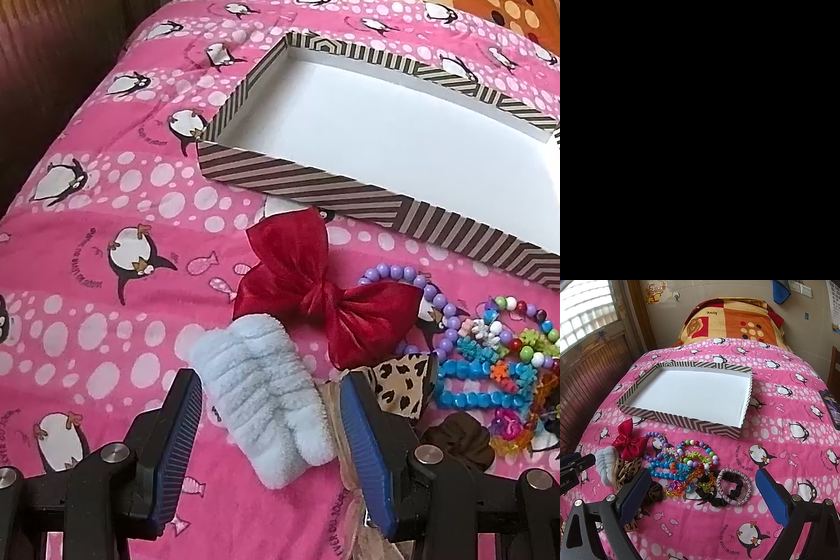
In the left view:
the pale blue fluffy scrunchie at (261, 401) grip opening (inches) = 1.8
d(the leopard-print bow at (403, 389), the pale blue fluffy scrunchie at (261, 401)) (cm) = 7.0
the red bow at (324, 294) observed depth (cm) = 21.3
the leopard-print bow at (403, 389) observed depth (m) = 0.178
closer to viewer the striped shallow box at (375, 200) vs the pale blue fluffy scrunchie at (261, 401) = pale blue fluffy scrunchie
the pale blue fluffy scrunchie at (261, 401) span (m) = 0.078
